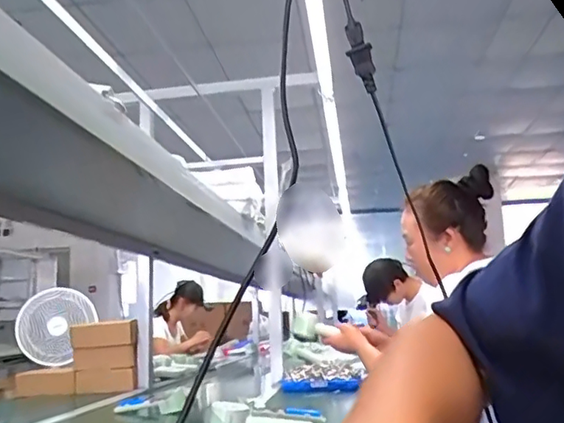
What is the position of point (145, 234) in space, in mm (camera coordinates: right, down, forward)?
(-426, 73, 1749)

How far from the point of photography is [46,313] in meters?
2.306

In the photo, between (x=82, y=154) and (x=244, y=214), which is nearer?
(x=82, y=154)

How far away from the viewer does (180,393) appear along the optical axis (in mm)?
1352

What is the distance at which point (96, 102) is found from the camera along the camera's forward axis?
70.0 centimetres

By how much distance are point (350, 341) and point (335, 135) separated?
1.544 meters

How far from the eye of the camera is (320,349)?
6.530 ft

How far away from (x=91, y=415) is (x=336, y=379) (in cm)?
65.0

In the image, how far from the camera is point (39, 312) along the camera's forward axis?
7.473ft

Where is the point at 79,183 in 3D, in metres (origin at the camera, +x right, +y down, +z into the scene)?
(-0.441, -0.062, 1.221)

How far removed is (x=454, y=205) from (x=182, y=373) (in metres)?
1.271

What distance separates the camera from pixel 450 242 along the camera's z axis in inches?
51.14

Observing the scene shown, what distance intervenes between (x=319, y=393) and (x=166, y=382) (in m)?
0.699

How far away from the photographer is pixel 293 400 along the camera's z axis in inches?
57.95

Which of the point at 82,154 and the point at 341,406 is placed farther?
the point at 341,406

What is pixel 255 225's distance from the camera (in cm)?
157.2

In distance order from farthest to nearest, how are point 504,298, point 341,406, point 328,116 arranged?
1. point 328,116
2. point 341,406
3. point 504,298

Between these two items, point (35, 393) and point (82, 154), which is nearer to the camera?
point (82, 154)

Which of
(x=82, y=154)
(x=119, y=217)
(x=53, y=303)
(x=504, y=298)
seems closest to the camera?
(x=504, y=298)

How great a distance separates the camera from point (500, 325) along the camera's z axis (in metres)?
0.367

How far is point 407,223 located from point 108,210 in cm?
76.7

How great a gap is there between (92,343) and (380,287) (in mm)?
1315

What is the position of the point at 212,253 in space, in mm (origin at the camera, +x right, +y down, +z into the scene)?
(-277, 169, 2235)
